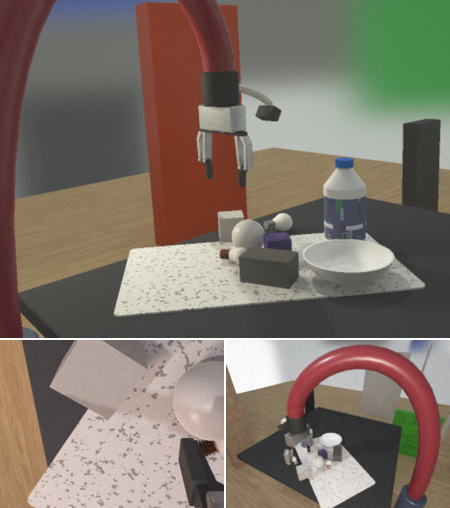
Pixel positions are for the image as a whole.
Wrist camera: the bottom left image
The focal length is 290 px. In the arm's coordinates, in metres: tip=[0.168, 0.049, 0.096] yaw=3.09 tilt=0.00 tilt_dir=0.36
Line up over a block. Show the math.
Block: at (100, 367)
Where the gripper would land: (93, 386)
Error right in the image ~ 0.005 m
Error up in the image ~ 0.014 m
Image right, in the arm's axes = (cos(yaw), sin(yaw)) = (cos(3.09), sin(3.09)) = (-0.999, 0.052)
Image up, in the arm's axes = (-sin(yaw), cos(yaw)) = (-0.052, -0.999)
Move = error right * image right + error up * image up = 0.005 * (-0.999, 0.052) + 0.014 * (-0.052, -0.999) = (-0.006, -0.014) m
Goal = tip + move = (0.168, 0.049) + (-0.006, -0.014) = (0.162, 0.035) m
Distance to move = sqrt((-0.006)**2 + (-0.014)**2) = 0.015 m
Lined up to begin with (within 0.02 m)? 0.015 < 0.02, so yes
